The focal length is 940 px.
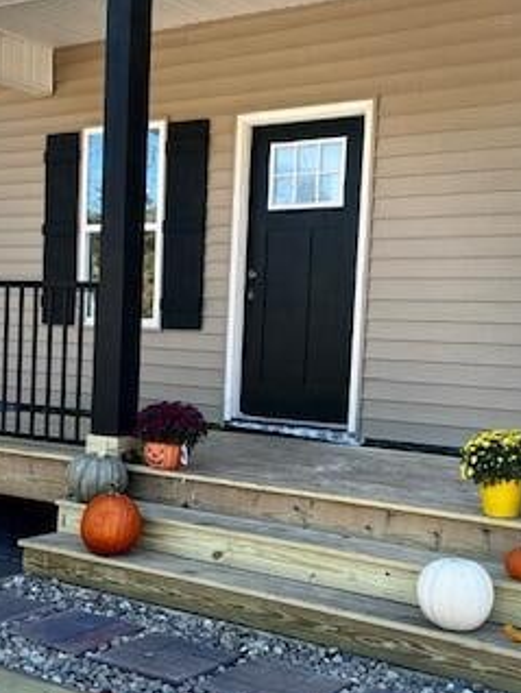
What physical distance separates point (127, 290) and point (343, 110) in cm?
206

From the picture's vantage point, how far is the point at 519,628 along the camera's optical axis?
310cm

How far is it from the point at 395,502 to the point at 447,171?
7.58ft

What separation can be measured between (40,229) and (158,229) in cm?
120

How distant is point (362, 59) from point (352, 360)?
1775 millimetres

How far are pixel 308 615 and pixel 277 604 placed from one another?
0.13 meters

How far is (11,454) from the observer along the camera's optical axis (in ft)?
16.2

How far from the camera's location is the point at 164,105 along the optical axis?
20.9 ft

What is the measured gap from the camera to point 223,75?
20.2 feet

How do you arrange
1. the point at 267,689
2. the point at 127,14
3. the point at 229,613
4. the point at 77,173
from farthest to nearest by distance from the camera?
the point at 77,173, the point at 127,14, the point at 229,613, the point at 267,689

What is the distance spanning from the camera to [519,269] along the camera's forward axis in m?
5.08

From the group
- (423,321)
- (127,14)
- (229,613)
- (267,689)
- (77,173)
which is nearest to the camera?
(267,689)

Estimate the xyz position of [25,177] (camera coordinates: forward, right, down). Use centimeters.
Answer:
(722, -181, -130)

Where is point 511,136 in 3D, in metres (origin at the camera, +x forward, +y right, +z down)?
(5.11, 1.34, -1.12)

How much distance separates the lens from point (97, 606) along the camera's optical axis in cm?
373

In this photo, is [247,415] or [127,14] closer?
[127,14]

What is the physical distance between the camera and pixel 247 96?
6040 millimetres

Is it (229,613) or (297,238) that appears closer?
(229,613)

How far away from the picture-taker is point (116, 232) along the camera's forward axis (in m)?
4.47

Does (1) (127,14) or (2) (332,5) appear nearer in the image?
(1) (127,14)

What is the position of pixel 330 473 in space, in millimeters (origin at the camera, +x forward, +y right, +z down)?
(4393, 326, 599)

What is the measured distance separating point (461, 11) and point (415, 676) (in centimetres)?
372

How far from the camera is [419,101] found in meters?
5.41
